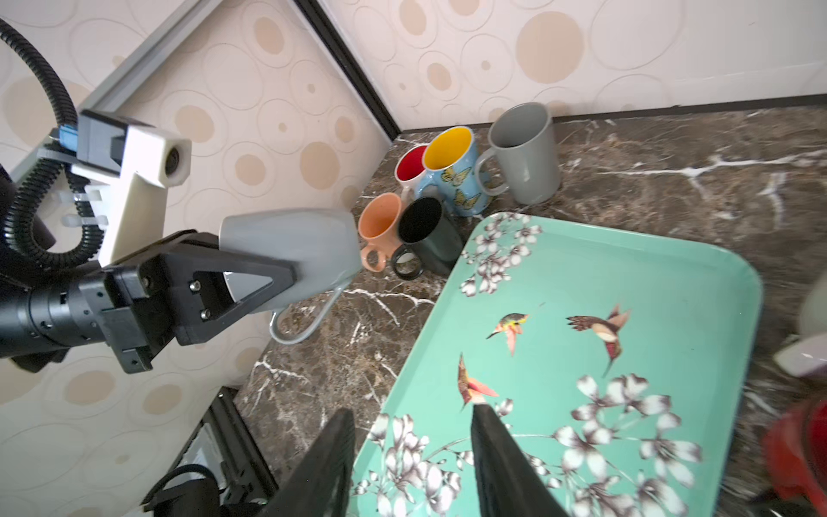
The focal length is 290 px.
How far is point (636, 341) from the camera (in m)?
0.300
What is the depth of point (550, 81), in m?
0.501
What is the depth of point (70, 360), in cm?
46.6
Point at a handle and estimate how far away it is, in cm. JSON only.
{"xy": [486, 155], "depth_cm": 40.7}
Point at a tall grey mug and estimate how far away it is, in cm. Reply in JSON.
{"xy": [526, 119], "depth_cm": 40.6}
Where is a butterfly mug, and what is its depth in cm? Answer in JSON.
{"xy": [449, 182], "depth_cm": 43.8}
